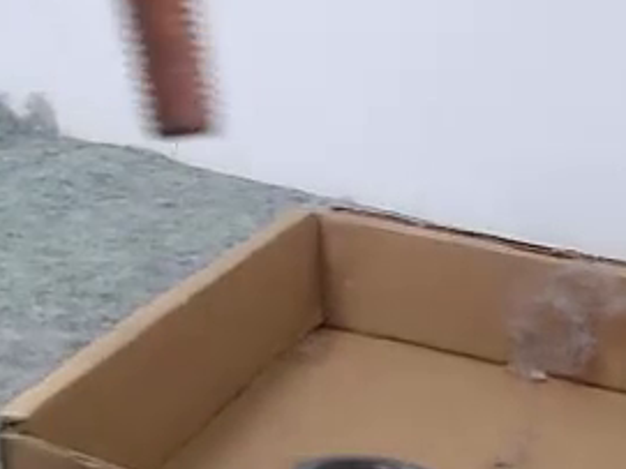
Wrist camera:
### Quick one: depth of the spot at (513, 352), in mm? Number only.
349

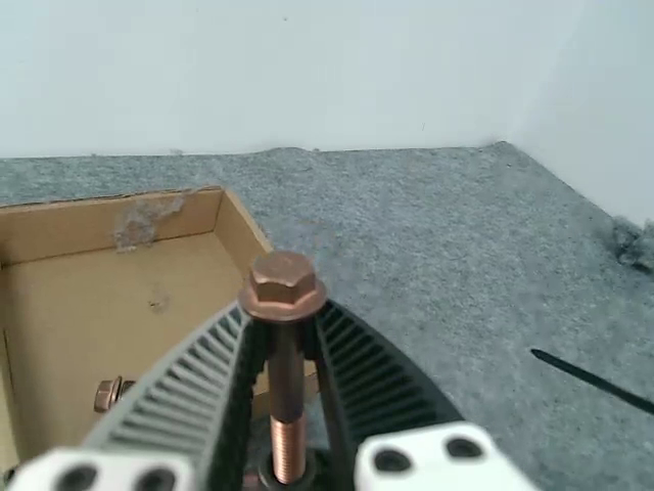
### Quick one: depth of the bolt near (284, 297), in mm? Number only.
116

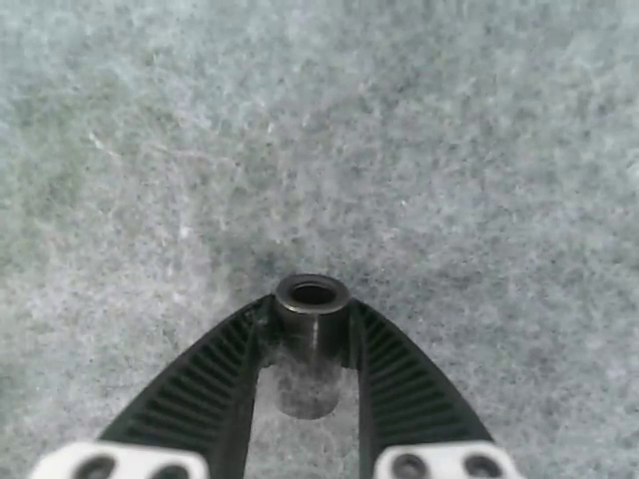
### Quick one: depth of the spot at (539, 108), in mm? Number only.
118

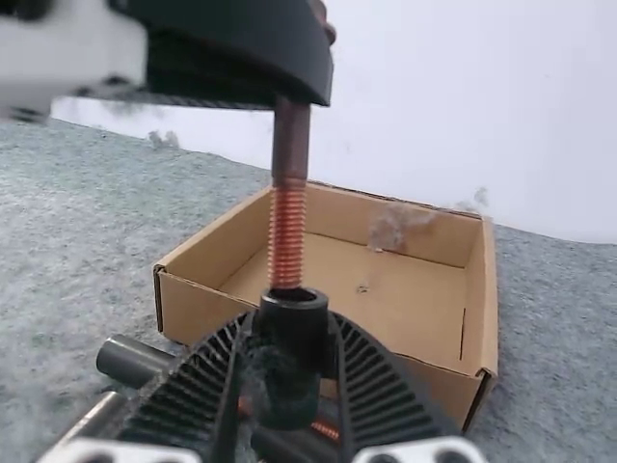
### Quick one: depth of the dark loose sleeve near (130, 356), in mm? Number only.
201

